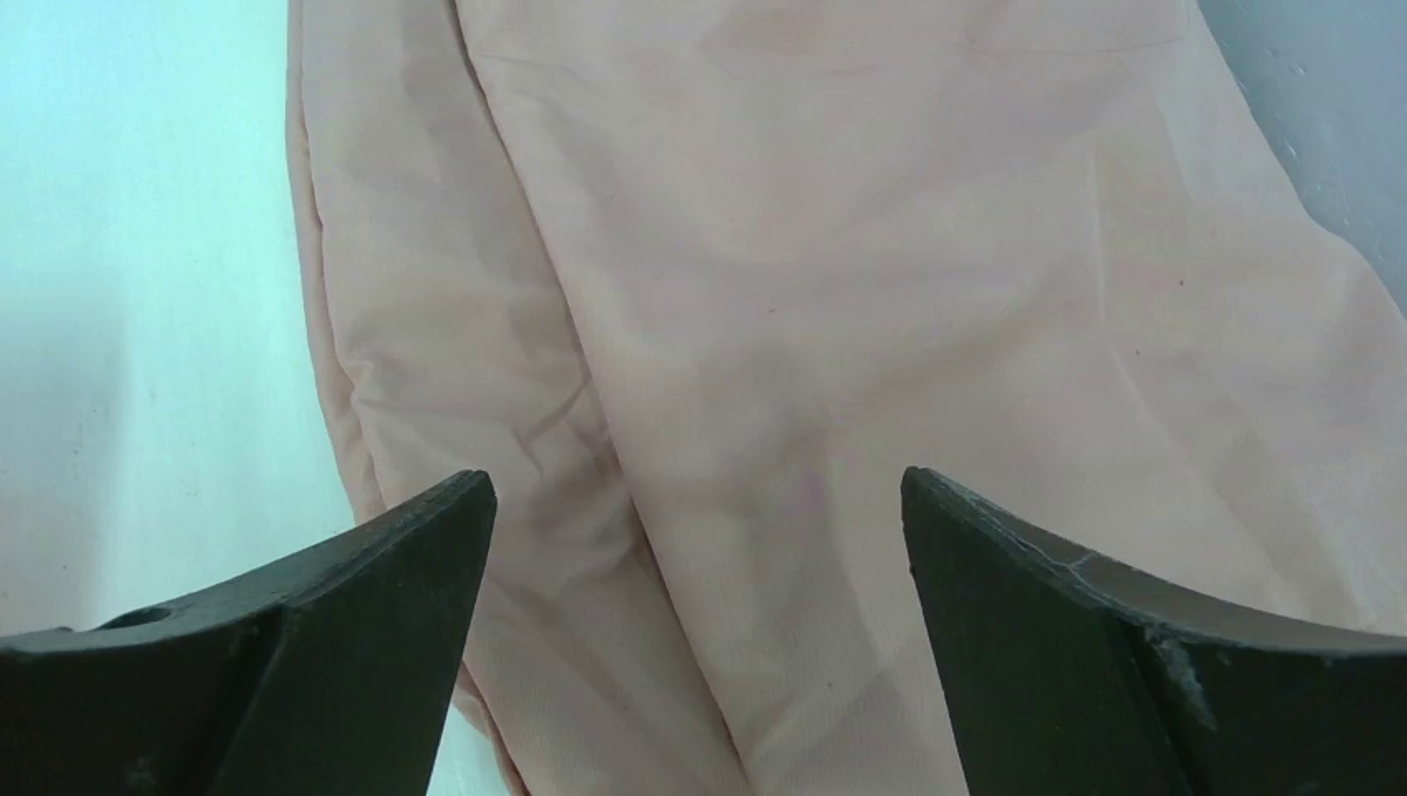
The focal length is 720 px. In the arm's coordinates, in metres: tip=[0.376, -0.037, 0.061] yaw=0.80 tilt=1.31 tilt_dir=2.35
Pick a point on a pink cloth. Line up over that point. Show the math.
Pink cloth: at (749, 252)
Going straight down, the gripper lands at: (678, 521)
Error right in the picture: about 0.020 m
Error up in the picture: about 0.081 m
Picture right, in the arm's axes = (cos(yaw), sin(yaw)) = (cos(0.80), sin(0.80)) = (0.697, 0.717)
Picture up, in the arm's axes = (-sin(yaw), cos(yaw)) = (-0.717, 0.697)
Move = error right * picture right + error up * picture up = 0.020 * (0.697, 0.717) + 0.081 * (-0.717, 0.697) = (-0.044, 0.071) m
Target = tip + move = (0.376, -0.037) + (-0.044, 0.071) = (0.332, 0.034) m
Length of the move = sqrt((-0.044)^2 + 0.071^2) = 0.084 m
Lined up before moving (within 0.02 m)? 0.084 >= 0.02, so no
